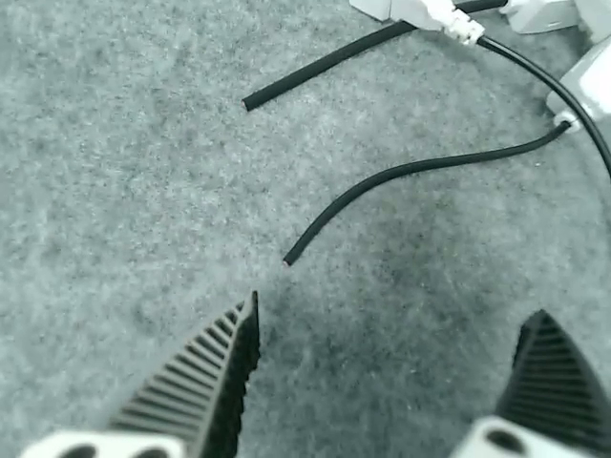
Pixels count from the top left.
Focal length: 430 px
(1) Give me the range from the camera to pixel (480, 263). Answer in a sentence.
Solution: The z-distance from the camera to pixel (480, 263) is 167 mm.
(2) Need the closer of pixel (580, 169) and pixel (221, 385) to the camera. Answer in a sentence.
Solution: When pixel (580, 169) and pixel (221, 385) are compared by distance to the camera, the closer is pixel (221, 385).
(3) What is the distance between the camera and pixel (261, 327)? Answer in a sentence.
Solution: The z-distance from the camera to pixel (261, 327) is 146 mm.
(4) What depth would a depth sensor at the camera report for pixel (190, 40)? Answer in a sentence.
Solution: The camera is separated from pixel (190, 40) by 174 mm.
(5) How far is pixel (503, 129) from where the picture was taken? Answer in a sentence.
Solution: The distance between the camera and pixel (503, 129) comes out to 185 mm.
